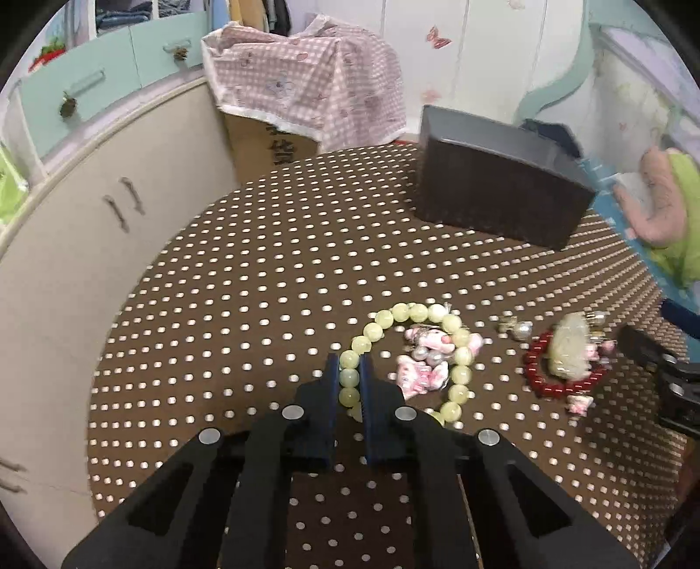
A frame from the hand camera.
Q: Camera distance of the spot at 508,262?
A: That's 18.0 centimeters.
Q: Which one is less deep in the scene, the spot at 531,116 or the spot at 290,68?
A: The spot at 290,68.
Q: Who's farther from the camera here, the spot at 314,167 or the spot at 376,319?
A: I'd go with the spot at 314,167.
Q: I'd like to know the distance between the spot at 314,167 and the spot at 508,262.
A: The distance is about 20.0 centimeters.
